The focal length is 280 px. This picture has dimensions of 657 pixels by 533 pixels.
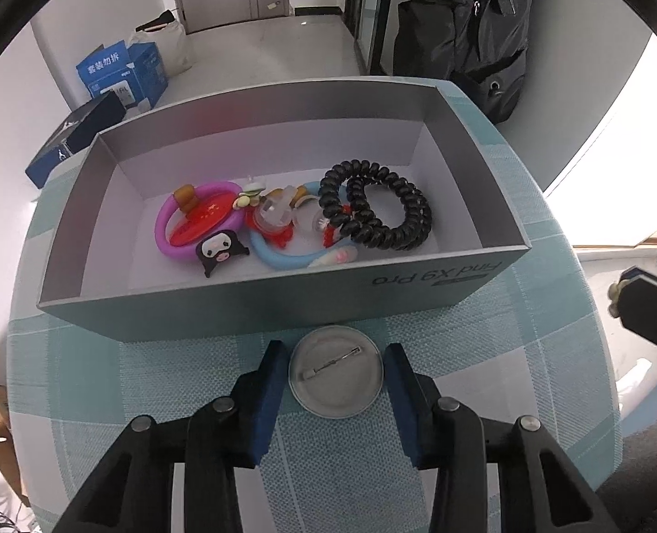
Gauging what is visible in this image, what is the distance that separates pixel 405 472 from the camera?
0.326 ft

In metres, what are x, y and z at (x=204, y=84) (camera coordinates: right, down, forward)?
(-0.553, -0.817, 0.987)

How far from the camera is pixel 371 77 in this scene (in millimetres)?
221

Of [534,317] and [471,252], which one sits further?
[534,317]

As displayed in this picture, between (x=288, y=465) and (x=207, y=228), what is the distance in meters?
0.11

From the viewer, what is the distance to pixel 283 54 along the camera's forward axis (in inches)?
43.91

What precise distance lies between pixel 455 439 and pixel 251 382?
6.7 cm

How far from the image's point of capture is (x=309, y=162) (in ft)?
0.51

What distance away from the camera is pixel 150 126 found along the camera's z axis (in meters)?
0.11

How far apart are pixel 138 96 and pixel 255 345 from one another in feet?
4.22

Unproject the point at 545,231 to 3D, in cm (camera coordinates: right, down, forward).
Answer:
(15.0, -2.7, 15.4)

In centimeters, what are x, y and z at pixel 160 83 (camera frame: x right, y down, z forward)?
(-76.8, -85.0, 92.8)

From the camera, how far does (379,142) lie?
149 mm

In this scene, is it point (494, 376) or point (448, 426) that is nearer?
point (448, 426)

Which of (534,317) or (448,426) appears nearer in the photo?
(448,426)

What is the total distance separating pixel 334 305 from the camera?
100 millimetres

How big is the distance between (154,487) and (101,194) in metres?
0.14

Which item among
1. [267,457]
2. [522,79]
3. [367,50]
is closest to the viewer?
[267,457]

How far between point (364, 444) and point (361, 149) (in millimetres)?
152

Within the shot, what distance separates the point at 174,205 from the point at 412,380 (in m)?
0.14

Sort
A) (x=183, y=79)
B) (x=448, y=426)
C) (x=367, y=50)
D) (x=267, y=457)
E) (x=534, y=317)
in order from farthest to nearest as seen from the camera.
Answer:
(x=183, y=79), (x=367, y=50), (x=534, y=317), (x=267, y=457), (x=448, y=426)

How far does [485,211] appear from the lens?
0.327ft

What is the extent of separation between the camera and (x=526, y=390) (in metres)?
0.11
